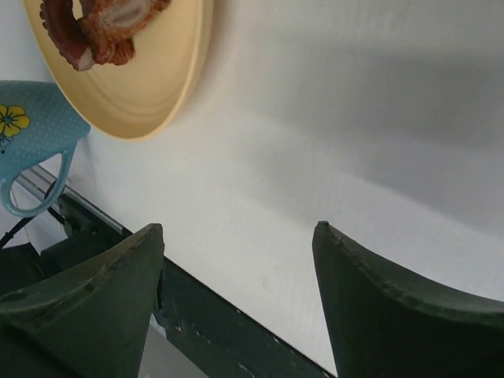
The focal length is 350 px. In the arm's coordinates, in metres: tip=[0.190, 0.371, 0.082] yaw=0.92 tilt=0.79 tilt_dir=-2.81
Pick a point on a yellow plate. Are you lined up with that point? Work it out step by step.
Yellow plate: at (128, 97)
Going straight down, the gripper lands at: (314, 178)
Gap right in the image ≈ -0.159 m
Gap up in the image ≈ 0.024 m
Image right, in the arm's axes = (cos(yaw), sin(yaw)) = (cos(0.92), sin(0.92)) = (0.606, 0.796)
Image up, in the arm's axes = (-sin(yaw), cos(yaw)) = (-0.796, 0.606)
Move = gap right × image right + gap up × image up = -0.159 × (0.606, 0.796) + 0.024 × (-0.796, 0.606) = (-0.115, -0.112) m
Goal = tip + move = (0.190, 0.371) + (-0.115, -0.112) = (0.075, 0.259) m
Distance to move = √((-0.115)² + (-0.112)²) = 0.161 m
Lined up (within 0.02 m)? 0.161 ≥ 0.02, so no
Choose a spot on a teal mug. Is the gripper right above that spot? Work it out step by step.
Teal mug: at (9, 123)
Going straight down, the gripper lands at: (314, 178)
Gap right in the image ≈ -0.225 m
Gap up in the image ≈ 0.006 m
Image right, in the arm's axes = (cos(yaw), sin(yaw)) = (cos(0.92), sin(0.92)) = (0.606, 0.796)
Image up, in the arm's axes = (-sin(yaw), cos(yaw)) = (-0.796, 0.606)
Move = gap right × image right + gap up × image up = -0.225 × (0.606, 0.796) + 0.006 × (-0.796, 0.606) = (-0.141, -0.175) m
Goal = tip + move = (0.190, 0.371) + (-0.141, -0.175) = (0.049, 0.196) m
Distance to move = √((-0.141)² + (-0.175)²) = 0.225 m
Lined up (within 0.02 m)? 0.225 ≥ 0.02, so no
